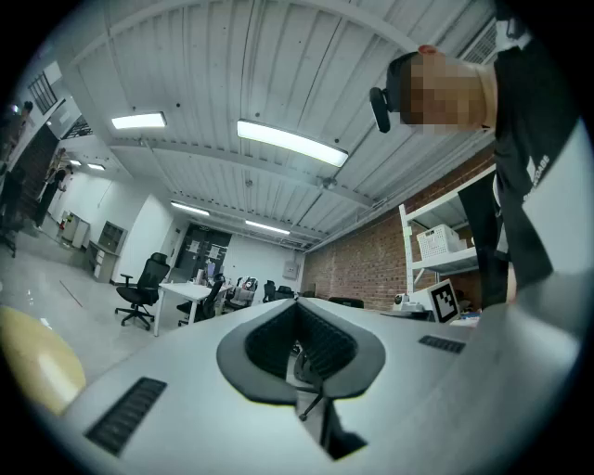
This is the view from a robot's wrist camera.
Has point <285, 262> got more than 2 m of space between it and the camera? Return a boolean.
=> true
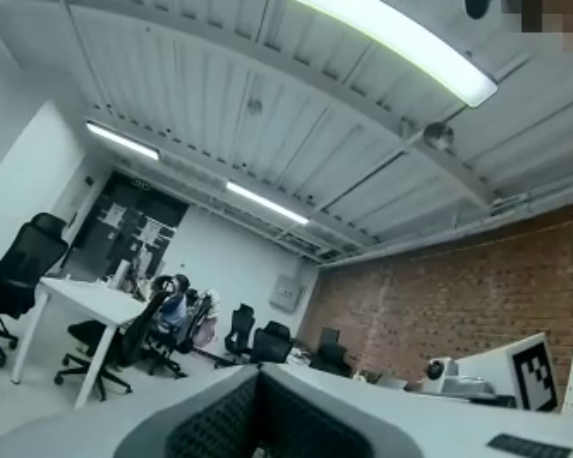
Has point <235, 307> got more than 3 m of space between it and the camera? Return a boolean.
=> true
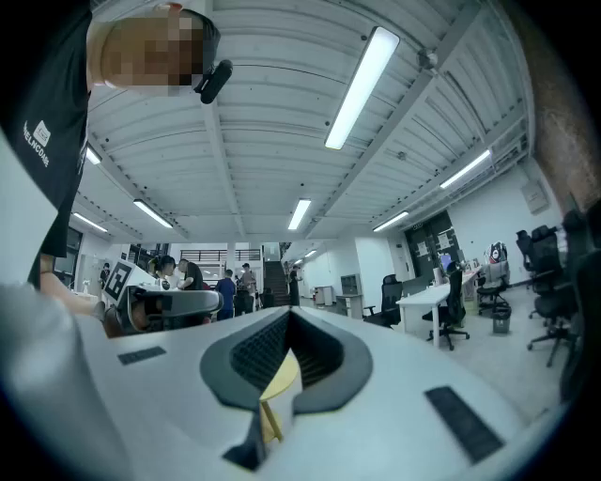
Has point <335, 147> got more than 0.5 m of space between it and the camera? Return a boolean.
=> true
